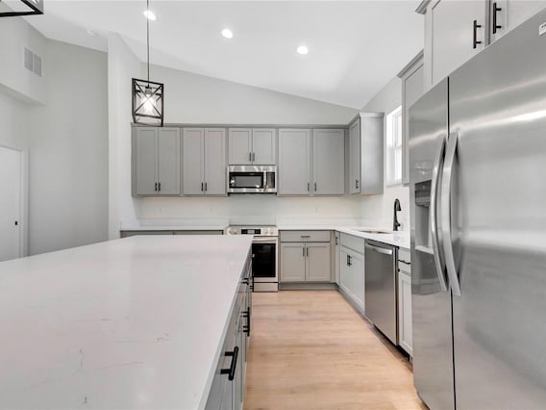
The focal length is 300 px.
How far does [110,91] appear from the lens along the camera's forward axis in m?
4.24

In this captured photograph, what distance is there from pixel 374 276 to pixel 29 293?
2.54 m

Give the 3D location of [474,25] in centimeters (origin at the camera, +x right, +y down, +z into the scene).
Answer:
(97, -87, 144)

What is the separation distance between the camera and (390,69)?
11.6 ft

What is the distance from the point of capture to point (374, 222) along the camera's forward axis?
4.35 metres

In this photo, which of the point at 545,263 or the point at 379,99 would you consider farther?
the point at 379,99

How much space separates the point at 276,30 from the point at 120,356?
3598 mm

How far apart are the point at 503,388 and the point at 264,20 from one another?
3498 mm

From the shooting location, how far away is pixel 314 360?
7.66ft

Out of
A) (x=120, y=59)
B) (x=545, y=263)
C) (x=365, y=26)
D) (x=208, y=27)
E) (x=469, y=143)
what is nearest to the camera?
(x=545, y=263)

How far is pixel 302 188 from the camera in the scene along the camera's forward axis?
473 centimetres

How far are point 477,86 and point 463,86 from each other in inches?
3.7

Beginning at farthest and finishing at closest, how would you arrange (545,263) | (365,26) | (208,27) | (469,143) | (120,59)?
1. (120,59)
2. (208,27)
3. (365,26)
4. (469,143)
5. (545,263)

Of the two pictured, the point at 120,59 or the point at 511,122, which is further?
the point at 120,59

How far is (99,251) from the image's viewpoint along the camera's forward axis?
5.35ft

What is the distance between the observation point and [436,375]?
1.54 m

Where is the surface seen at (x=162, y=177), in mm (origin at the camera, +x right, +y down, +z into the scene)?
(-1714, -427, 4699)

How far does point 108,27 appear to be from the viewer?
4160 mm

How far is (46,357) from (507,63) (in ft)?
4.94

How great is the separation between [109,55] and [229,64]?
5.47 feet

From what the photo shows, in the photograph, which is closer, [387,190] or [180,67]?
[387,190]

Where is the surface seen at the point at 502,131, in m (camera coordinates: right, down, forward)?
(0.83, -0.27, 1.07)

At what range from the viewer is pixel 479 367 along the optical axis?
1204 millimetres
